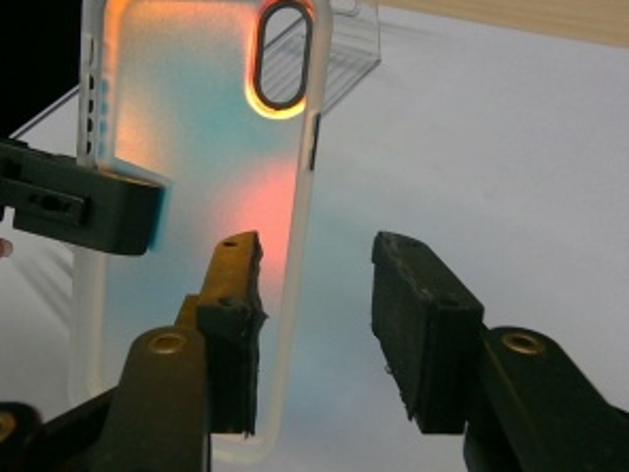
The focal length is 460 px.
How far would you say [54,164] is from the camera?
0.130 meters

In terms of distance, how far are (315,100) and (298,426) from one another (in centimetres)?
14.3

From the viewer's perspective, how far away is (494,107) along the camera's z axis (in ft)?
0.973

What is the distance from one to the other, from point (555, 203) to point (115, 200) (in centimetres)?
21.5

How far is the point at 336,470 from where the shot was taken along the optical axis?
191mm

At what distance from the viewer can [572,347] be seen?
20.3 centimetres

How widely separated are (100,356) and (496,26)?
33.9 centimetres

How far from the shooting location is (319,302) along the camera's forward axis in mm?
239

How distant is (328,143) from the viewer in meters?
0.308

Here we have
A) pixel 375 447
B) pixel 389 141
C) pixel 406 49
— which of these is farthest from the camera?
pixel 406 49

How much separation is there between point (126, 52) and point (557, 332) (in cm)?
20.3

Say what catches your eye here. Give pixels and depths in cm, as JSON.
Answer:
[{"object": "case", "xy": [190, 124], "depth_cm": 13.9}, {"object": "rack", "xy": [349, 41], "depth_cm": 36.9}]

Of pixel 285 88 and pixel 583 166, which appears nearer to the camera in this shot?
pixel 583 166

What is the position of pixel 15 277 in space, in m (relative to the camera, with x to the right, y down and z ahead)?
(-0.200, 0.028, 0.293)

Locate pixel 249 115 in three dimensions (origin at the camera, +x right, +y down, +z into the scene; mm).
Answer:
(-19, -35, 135)

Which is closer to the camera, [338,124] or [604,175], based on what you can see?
[604,175]

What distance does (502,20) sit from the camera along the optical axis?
375 millimetres

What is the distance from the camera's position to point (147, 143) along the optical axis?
142 millimetres
